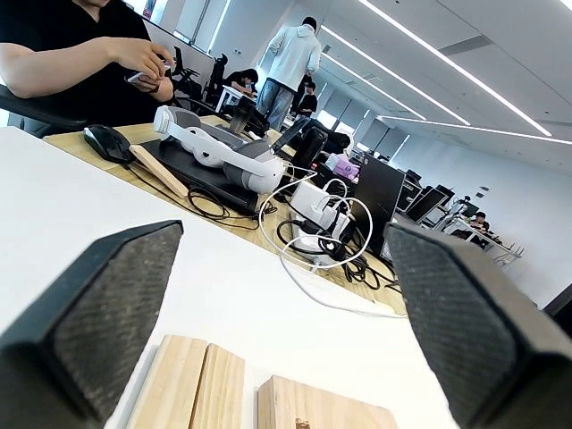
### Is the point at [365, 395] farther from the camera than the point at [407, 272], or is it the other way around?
the point at [365, 395]

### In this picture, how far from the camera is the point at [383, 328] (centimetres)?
approximately 44.9 cm

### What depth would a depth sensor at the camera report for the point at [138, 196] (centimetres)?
approximately 39.8 cm

